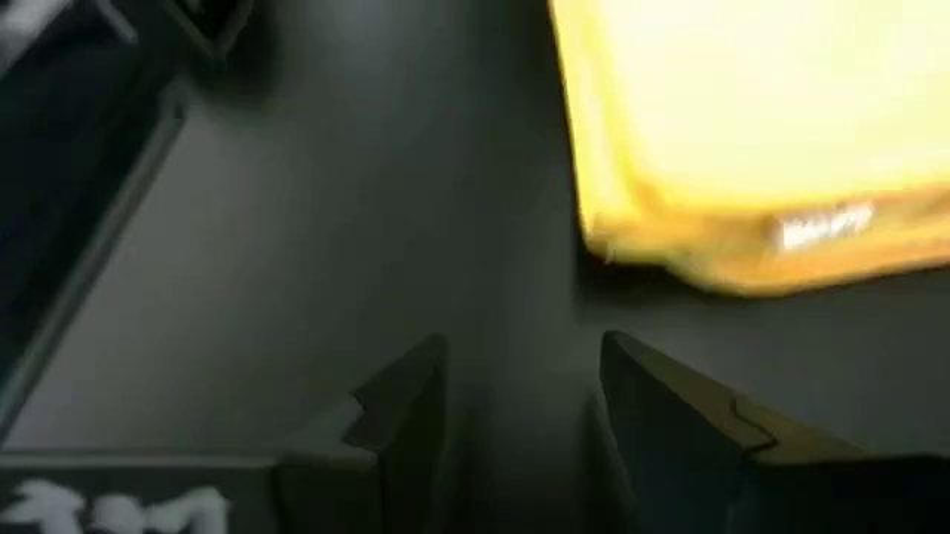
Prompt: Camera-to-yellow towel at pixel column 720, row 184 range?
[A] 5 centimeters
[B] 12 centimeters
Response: B

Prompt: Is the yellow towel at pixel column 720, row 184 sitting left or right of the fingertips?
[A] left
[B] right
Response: B

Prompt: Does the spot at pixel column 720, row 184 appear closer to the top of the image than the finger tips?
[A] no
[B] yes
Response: B

